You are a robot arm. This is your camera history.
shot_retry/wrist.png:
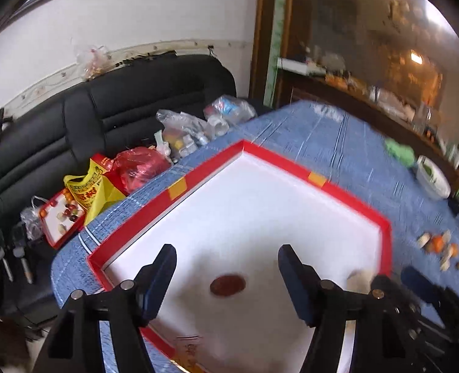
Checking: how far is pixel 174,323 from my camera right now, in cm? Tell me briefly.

About 11.4 centimeters from the camera.

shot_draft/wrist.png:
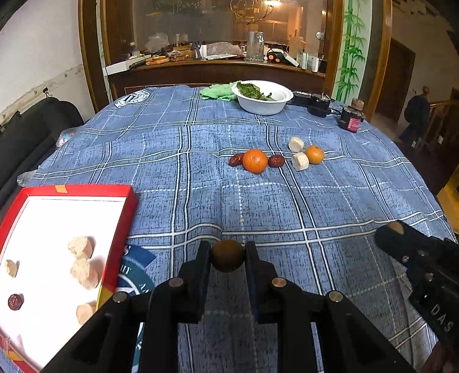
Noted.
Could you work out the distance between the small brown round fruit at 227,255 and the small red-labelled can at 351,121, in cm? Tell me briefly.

~44.6 centimeters

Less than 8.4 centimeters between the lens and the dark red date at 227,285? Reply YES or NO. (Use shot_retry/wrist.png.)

NO

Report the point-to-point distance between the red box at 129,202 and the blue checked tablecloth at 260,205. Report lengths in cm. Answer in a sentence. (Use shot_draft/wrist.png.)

The distance is about 14.6 centimeters.

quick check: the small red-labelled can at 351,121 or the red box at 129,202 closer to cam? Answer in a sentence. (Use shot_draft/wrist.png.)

The red box is the nearer one.

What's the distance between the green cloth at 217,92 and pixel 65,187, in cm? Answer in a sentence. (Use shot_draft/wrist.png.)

That's roughly 43.8 centimeters.

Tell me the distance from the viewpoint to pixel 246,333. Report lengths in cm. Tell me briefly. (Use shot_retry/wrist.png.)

Approximately 11.4 centimeters.

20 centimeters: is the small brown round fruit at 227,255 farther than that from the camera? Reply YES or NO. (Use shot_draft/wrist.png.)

NO

